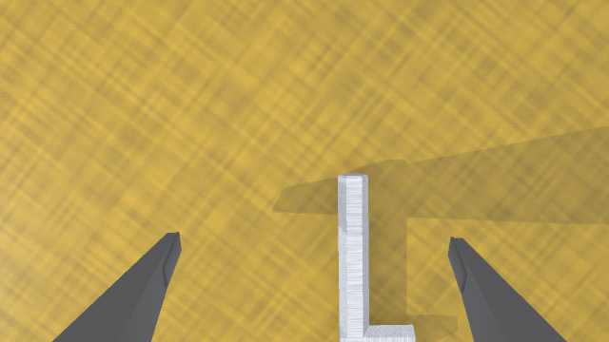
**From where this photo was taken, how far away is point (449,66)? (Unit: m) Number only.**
0.172

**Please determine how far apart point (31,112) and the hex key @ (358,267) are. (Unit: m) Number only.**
0.117

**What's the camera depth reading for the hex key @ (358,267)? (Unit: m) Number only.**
0.171

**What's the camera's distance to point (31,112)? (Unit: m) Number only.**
0.175

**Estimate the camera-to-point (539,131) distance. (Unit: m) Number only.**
0.174

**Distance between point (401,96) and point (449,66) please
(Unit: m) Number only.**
0.018

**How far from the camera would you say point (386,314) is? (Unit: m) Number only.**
0.181

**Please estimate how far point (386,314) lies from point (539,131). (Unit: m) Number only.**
0.078

